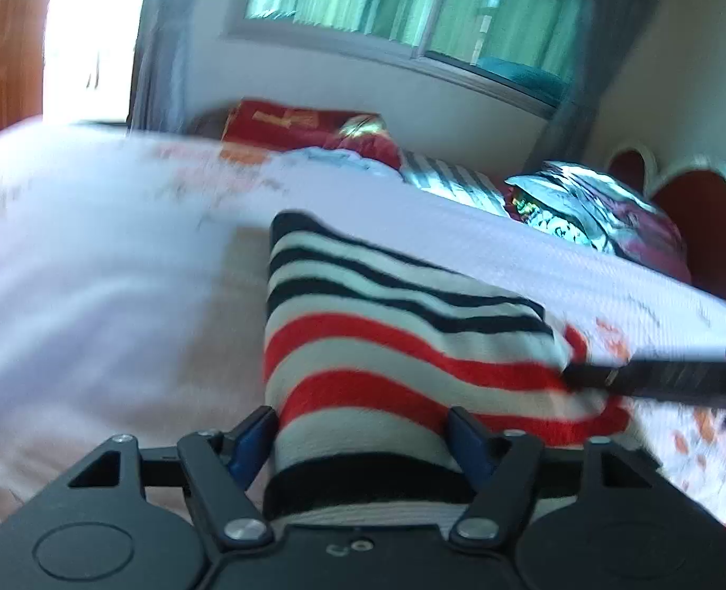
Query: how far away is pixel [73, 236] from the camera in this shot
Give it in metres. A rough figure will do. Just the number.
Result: 0.25
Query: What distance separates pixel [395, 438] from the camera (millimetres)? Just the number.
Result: 120
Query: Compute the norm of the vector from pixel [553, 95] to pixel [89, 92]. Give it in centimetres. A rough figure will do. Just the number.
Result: 341
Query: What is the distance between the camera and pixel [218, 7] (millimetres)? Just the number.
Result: 1297
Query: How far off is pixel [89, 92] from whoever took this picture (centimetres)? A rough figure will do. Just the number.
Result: 239
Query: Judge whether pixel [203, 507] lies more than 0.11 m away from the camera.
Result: nope
